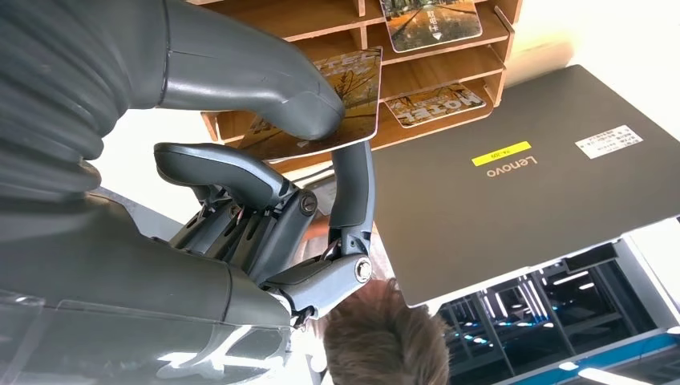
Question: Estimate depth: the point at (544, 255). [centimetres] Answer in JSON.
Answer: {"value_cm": 34.3}

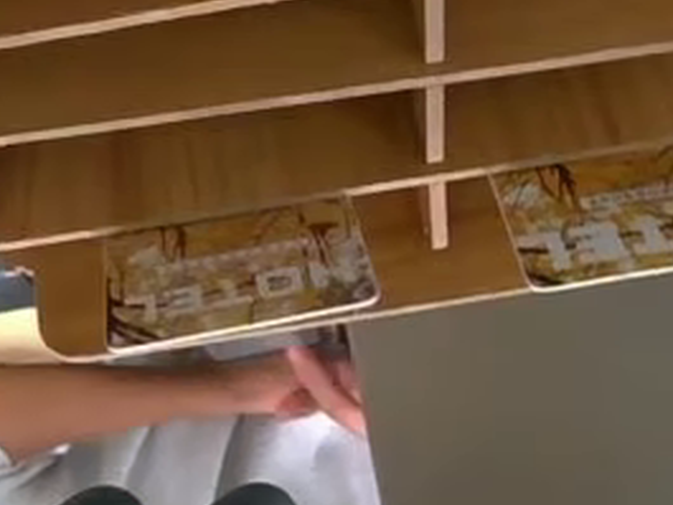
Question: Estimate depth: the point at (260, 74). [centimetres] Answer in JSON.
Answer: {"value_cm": 22.1}

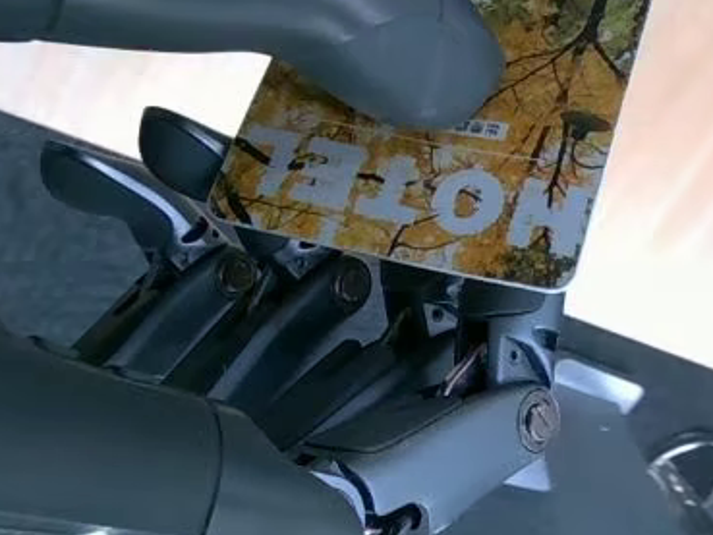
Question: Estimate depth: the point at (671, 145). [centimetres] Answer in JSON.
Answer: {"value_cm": 34.3}

